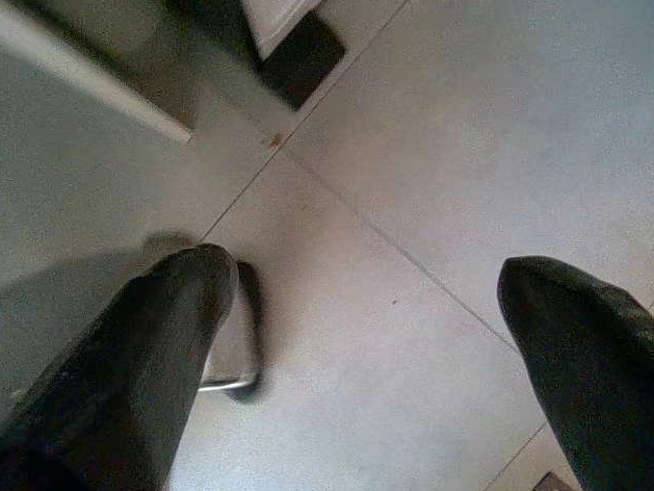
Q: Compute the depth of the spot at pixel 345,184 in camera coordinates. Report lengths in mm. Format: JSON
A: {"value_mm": 591}
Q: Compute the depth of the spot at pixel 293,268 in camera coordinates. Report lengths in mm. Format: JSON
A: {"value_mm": 597}
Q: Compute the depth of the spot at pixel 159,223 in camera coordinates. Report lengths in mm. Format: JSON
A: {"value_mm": 597}
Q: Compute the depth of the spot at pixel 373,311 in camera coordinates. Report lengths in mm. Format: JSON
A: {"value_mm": 603}
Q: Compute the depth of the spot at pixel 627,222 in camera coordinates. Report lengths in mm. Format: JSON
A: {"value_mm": 600}
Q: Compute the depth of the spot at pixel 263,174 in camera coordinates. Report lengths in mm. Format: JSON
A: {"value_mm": 587}
